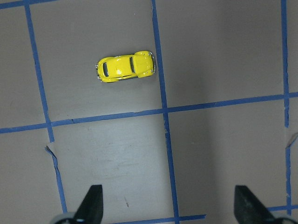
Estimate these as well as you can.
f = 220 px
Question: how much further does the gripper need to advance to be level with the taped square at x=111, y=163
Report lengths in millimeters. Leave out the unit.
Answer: 290

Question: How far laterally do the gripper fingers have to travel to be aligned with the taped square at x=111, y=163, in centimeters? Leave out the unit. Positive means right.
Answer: -9

